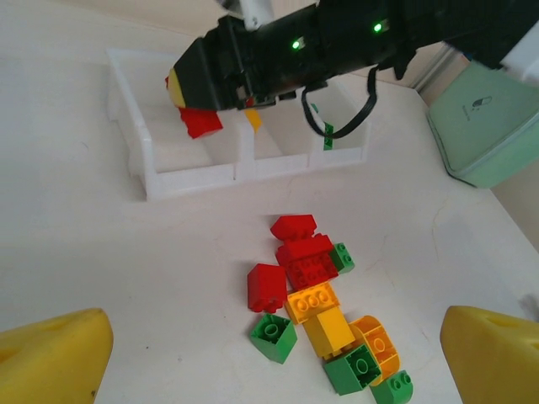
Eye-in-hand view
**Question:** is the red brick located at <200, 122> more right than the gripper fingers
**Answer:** no

